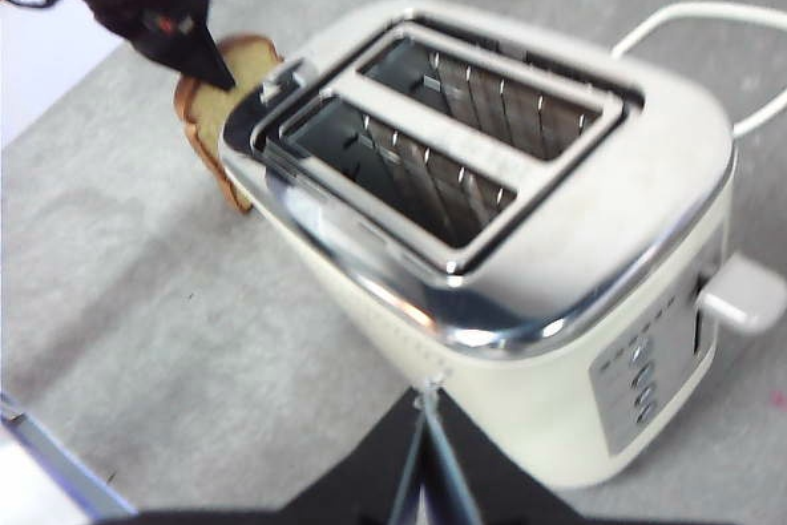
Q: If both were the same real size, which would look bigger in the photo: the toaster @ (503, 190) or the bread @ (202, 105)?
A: The toaster.
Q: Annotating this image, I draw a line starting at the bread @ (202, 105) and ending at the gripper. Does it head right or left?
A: Right.
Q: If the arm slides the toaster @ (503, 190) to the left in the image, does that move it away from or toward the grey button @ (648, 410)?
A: Away from.
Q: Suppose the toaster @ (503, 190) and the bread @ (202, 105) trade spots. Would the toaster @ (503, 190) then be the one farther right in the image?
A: No.
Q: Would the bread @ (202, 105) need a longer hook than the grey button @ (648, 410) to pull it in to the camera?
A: Yes.
